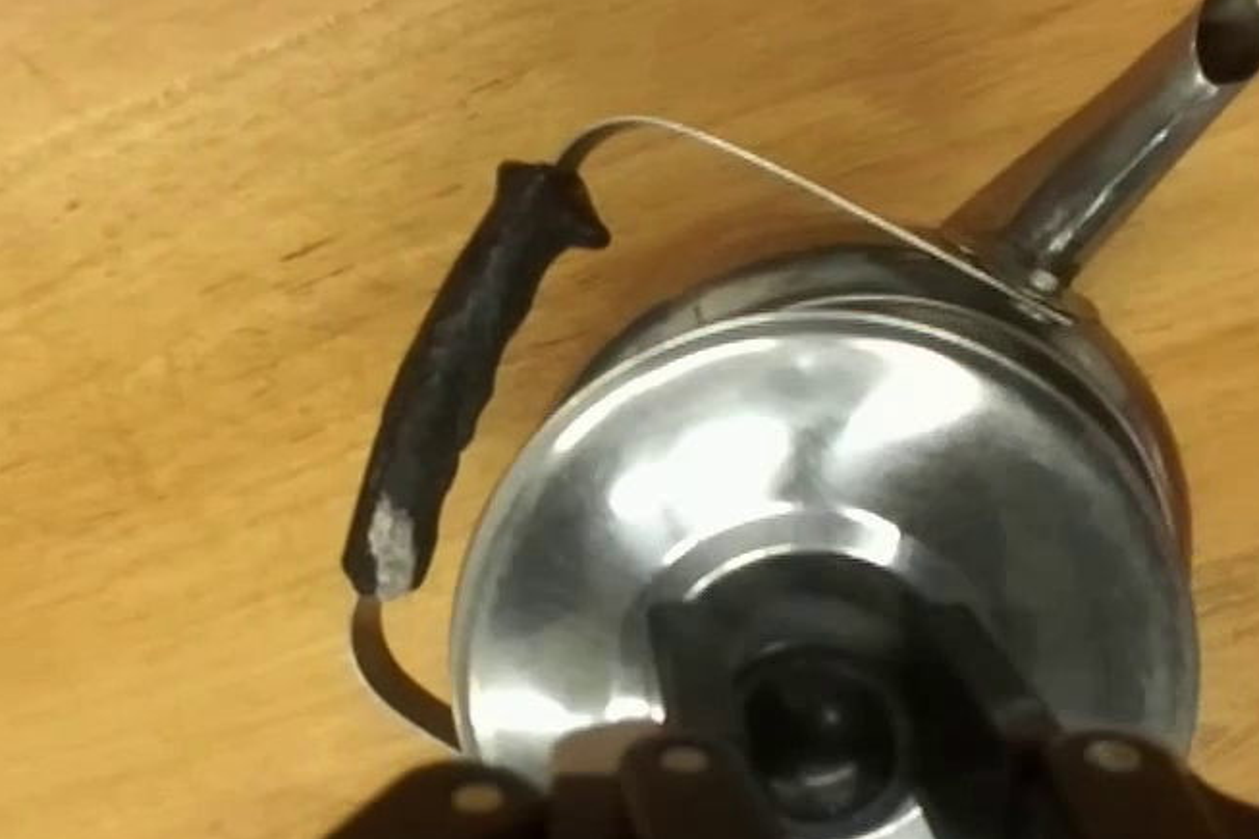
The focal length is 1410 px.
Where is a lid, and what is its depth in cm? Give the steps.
Location: (818, 431)
Endpoints: (472, 547), (1165, 516)
Size in the image = √((1165 - 472)² + (547 - 516)²) = 694 px
True size ≈ 8.7 cm
Depth = focal length × true size / size in the image = 1410 × 8.7 / 694 = 17.7 cm
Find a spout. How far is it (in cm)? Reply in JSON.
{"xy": [1186, 83], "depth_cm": 17.0}
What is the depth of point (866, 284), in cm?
18.2
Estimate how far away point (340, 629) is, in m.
0.307
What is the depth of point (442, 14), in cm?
26.9
